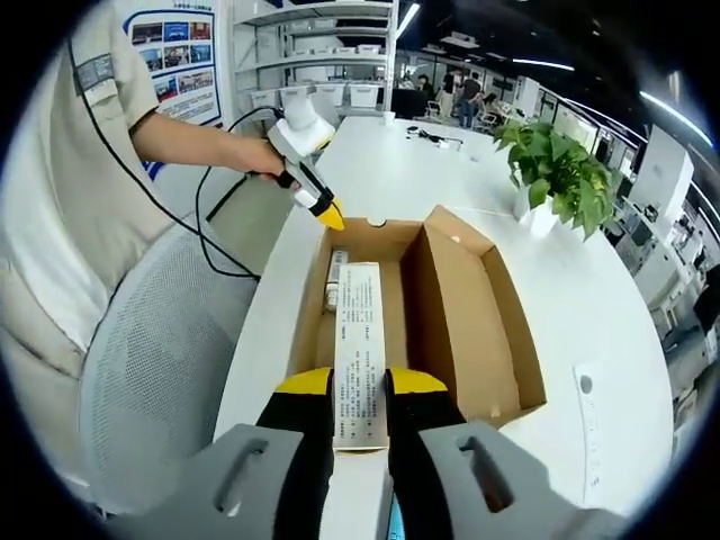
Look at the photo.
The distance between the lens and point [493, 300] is 35.1 centimeters.
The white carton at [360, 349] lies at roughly 12.4 centimeters from the camera.
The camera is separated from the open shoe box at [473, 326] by 26.7 centimeters.
